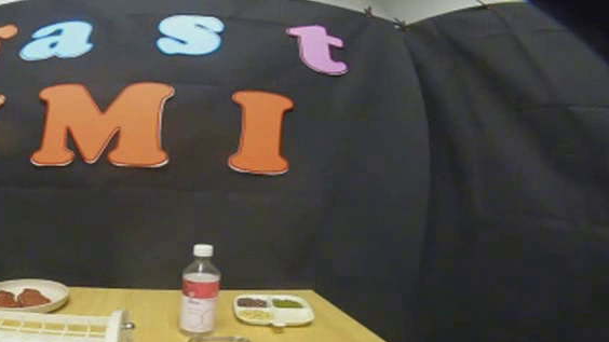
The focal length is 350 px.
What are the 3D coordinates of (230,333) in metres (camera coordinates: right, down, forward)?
(-0.111, 0.308, 0.519)

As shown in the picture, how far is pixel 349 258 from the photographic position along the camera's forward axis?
91.1 centimetres

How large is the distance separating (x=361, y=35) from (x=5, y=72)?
0.995 metres

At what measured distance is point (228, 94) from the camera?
0.843 m

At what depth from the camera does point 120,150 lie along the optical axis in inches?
28.75

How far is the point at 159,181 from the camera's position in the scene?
2.480ft

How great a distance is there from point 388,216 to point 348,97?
37.6 centimetres

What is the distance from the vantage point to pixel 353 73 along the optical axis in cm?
99.2

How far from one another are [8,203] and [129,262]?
0.349 m

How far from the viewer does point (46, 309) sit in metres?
0.462

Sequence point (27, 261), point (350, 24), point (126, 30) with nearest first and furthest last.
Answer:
point (27, 261) → point (126, 30) → point (350, 24)

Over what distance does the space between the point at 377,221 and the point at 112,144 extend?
27.68 inches

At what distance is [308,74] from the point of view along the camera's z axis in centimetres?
93.2

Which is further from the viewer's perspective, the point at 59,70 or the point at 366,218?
the point at 366,218

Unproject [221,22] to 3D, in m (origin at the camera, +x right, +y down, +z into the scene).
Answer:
(-0.169, -0.468, 0.866)

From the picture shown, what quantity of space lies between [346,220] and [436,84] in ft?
1.904

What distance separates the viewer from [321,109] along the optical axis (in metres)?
0.931

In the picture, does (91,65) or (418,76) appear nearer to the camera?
(91,65)

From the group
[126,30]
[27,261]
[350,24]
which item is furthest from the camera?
[350,24]

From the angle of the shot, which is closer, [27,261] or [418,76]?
[27,261]

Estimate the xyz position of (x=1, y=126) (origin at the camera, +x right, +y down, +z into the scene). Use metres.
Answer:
(-0.691, -0.183, 0.629)

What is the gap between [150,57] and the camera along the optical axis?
786 mm

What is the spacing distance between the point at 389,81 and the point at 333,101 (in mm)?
228
